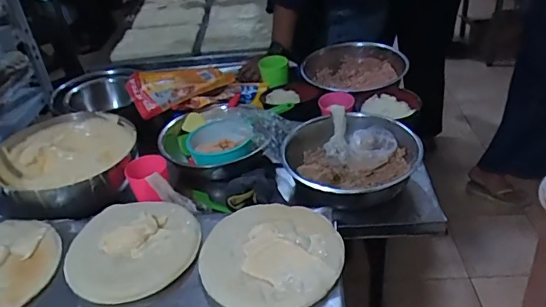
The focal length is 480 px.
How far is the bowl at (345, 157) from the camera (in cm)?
94.3
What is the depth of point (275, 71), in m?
1.166
